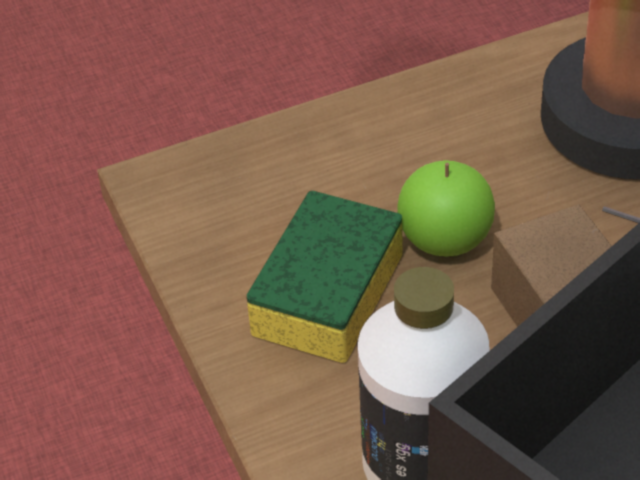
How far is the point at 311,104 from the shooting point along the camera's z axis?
1071 millimetres

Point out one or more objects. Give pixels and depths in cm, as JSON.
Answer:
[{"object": "sponge", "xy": [325, 275], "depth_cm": 90.6}]

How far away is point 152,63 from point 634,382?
1.520 m

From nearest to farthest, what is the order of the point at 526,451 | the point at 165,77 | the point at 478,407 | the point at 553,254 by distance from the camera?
1. the point at 478,407
2. the point at 526,451
3. the point at 553,254
4. the point at 165,77

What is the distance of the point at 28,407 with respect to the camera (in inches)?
72.85

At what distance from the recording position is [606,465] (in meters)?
0.844

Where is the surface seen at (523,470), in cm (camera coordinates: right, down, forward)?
(9.4, 10.7, 70.4)

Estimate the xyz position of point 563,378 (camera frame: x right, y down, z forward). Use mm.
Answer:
(132, 75, 822)

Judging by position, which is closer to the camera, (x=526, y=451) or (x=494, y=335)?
(x=526, y=451)

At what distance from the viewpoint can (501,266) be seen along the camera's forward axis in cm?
91.3

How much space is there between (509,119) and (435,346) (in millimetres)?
332

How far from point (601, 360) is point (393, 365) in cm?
14.8

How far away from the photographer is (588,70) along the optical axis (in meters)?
0.999

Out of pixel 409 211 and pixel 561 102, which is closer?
pixel 409 211

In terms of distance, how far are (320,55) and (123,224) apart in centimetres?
132.5

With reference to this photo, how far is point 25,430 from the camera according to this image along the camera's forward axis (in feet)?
5.992

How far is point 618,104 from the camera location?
99.0cm

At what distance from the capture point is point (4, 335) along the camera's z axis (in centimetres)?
193.3
